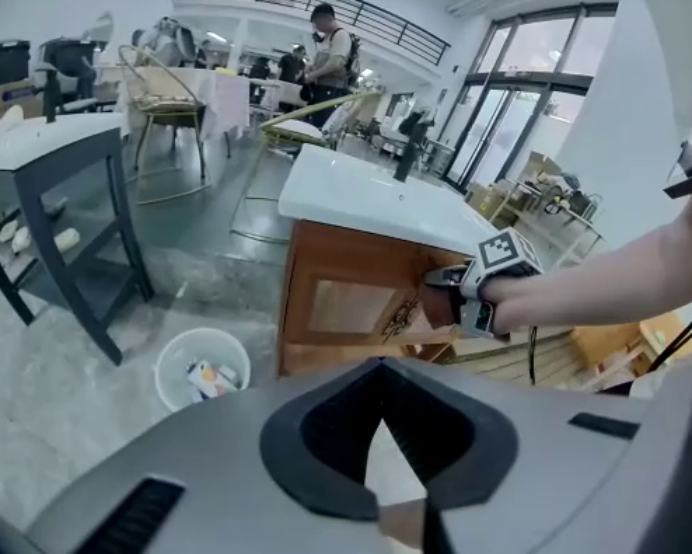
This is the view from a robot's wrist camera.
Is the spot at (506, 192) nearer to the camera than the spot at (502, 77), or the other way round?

the spot at (506, 192)

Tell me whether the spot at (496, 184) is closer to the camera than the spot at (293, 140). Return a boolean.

false

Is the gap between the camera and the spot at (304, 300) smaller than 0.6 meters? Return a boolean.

true

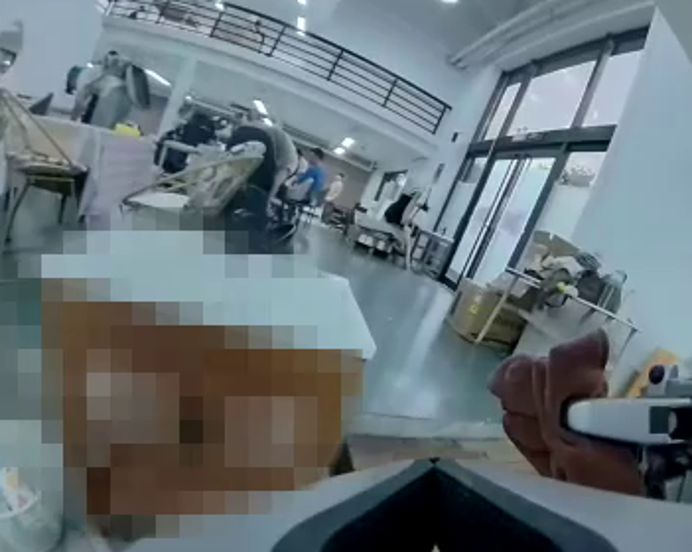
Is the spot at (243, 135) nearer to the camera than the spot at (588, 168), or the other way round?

the spot at (243, 135)

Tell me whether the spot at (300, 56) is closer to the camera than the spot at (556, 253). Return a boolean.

false

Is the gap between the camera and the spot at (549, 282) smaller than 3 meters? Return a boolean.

true

